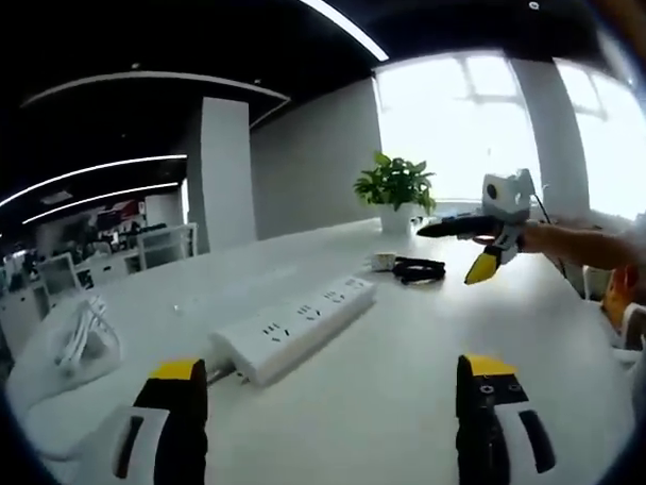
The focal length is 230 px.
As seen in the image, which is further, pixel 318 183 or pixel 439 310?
pixel 318 183

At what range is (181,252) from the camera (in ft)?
4.346

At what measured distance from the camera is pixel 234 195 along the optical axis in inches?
106.71

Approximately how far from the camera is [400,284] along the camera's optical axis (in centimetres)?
34.3

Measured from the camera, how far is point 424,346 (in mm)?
181

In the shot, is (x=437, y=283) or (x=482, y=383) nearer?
(x=482, y=383)

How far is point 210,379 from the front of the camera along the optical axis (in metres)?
0.154

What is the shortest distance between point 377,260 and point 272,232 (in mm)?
2965

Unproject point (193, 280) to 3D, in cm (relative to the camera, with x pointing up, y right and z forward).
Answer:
(-8.3, -30.1, 45.6)

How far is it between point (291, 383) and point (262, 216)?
3.313 meters

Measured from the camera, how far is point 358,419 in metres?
0.112

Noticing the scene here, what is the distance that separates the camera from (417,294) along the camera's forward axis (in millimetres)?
300

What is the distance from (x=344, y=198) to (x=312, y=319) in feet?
7.945

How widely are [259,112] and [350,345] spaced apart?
3.487 meters

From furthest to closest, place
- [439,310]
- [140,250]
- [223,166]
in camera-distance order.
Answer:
[223,166] > [140,250] > [439,310]

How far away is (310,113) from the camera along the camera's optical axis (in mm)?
2580

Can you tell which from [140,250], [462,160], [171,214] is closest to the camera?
[140,250]

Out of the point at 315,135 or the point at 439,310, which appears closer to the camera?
the point at 439,310

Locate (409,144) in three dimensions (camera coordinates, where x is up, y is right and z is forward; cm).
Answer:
(106.3, 91.4, 211.6)

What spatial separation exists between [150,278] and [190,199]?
2.656 m

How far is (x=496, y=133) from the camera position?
1518mm

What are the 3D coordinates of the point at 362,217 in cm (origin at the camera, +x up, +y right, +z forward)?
(28.0, 44.3, 247.5)

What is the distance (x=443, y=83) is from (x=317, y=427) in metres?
2.743
